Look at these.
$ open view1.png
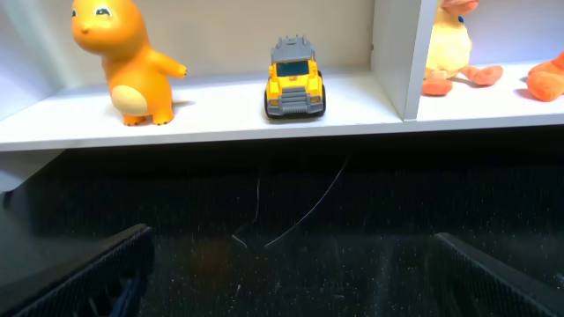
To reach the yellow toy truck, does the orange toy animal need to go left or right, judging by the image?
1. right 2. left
1. right
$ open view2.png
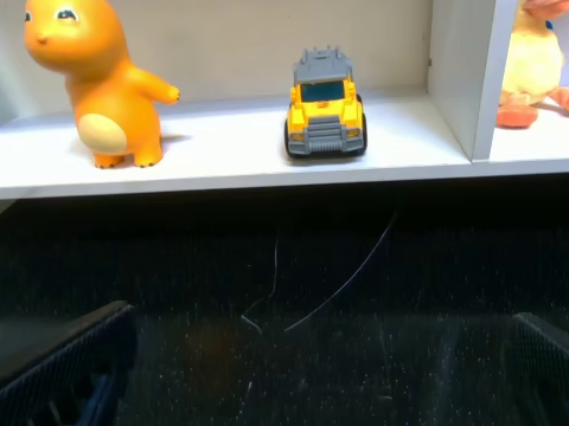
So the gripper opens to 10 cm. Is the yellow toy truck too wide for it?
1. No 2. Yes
1. No
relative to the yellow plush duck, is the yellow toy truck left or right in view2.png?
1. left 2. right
1. left
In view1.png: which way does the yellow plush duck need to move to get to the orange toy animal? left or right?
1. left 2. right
1. left
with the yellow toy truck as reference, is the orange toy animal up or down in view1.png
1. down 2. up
2. up
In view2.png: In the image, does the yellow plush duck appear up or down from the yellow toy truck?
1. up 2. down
1. up
